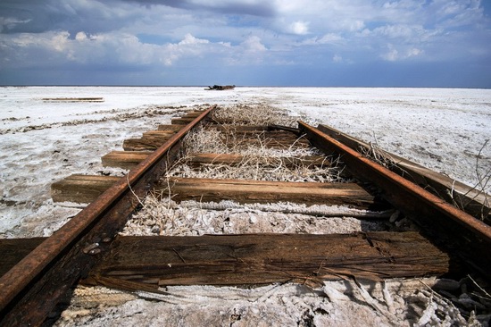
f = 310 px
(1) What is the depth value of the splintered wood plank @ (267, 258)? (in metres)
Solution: approximately 1.25 m
